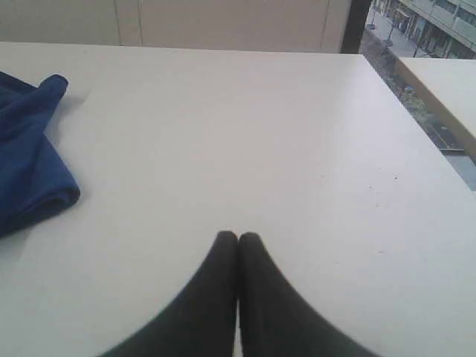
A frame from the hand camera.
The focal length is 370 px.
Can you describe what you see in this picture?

A mostly bare white tabletop with a dark blue piece of cloth at the left edge and a dark, pointed gripper part at the bottom.

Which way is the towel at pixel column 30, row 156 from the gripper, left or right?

Left

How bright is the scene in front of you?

Bright and evenly lit

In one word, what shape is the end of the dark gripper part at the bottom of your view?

Pointed

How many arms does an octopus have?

An octopus has eight arms.

